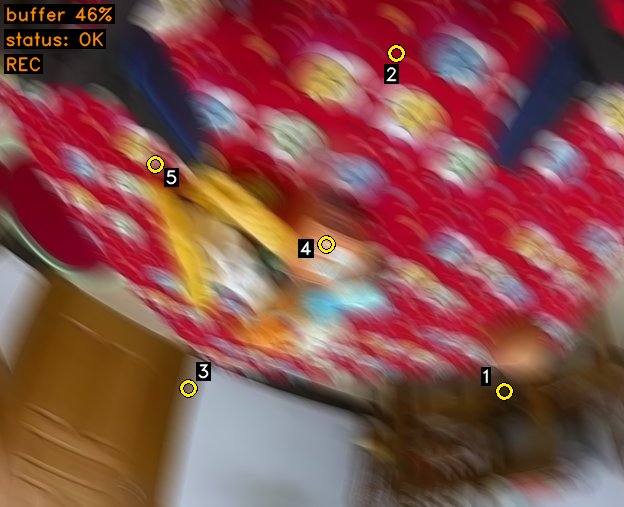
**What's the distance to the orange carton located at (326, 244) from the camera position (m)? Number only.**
0.204

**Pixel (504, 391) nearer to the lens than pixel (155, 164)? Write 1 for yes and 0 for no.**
0

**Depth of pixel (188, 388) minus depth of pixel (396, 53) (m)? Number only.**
1.410

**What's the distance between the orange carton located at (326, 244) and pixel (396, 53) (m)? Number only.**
0.120

